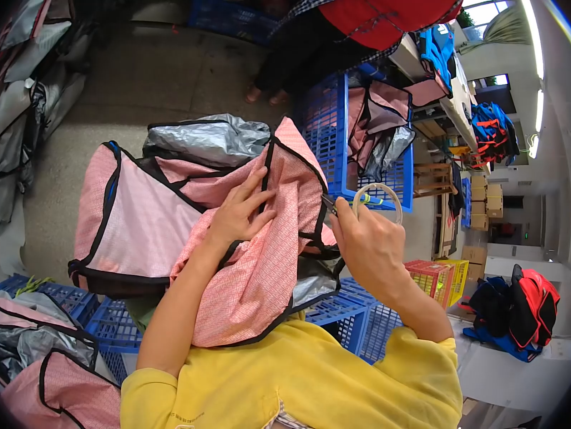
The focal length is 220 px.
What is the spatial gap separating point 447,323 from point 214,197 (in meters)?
0.51

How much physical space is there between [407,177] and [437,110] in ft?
4.09

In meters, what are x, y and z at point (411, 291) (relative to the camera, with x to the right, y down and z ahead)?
(0.174, 0.105, 0.250)

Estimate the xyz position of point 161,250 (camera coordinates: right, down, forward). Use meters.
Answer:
(-0.222, 0.064, 0.343)

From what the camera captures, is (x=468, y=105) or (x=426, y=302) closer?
(x=426, y=302)

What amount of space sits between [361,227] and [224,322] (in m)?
0.23

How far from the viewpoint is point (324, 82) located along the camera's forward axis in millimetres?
1011

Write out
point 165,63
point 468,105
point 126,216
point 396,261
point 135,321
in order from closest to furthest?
point 396,261
point 126,216
point 135,321
point 165,63
point 468,105

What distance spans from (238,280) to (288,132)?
0.997ft

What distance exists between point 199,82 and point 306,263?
44.01 inches

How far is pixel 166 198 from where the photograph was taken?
407mm

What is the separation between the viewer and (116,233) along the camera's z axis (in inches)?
10.22

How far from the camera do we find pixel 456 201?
2.36 m

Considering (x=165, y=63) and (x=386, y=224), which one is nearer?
(x=386, y=224)

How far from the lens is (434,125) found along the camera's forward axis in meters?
1.68

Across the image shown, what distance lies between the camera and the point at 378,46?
1.942ft

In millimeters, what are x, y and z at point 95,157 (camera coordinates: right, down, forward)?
(-373, -110, 296)

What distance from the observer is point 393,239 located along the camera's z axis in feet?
0.81

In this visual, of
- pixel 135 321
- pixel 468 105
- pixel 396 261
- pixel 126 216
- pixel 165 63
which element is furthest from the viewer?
pixel 468 105

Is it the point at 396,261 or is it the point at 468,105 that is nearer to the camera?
the point at 396,261

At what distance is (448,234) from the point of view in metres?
2.28

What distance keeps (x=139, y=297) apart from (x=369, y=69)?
4.742 ft

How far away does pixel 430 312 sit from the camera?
0.842ft
